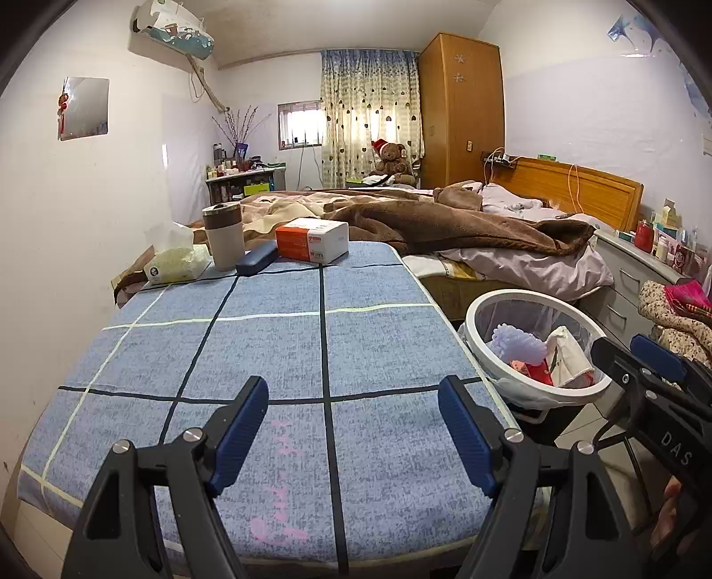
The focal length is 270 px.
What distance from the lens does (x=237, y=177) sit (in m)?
2.265

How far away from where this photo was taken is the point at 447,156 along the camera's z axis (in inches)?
72.59

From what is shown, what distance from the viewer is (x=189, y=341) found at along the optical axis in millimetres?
321

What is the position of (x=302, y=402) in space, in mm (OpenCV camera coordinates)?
(-46, 88, 242)

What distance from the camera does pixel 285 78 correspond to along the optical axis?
2.039 metres

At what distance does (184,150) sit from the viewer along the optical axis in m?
1.699

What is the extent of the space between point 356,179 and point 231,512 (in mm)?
2829

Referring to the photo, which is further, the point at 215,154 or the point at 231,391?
the point at 215,154

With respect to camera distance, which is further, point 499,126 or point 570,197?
point 499,126

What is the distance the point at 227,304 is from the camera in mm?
407

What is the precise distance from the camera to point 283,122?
2.319 metres

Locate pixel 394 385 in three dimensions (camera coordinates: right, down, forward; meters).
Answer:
(0.041, 0.075, 0.257)

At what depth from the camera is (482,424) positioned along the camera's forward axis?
0.255 feet

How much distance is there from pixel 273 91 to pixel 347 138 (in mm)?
982

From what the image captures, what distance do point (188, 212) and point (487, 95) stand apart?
8.883 feet

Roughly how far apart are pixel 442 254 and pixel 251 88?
110.49 inches

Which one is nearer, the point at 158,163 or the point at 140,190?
the point at 140,190

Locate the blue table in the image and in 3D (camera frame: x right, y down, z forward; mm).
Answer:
(267,339), at (-105, 39, 328)
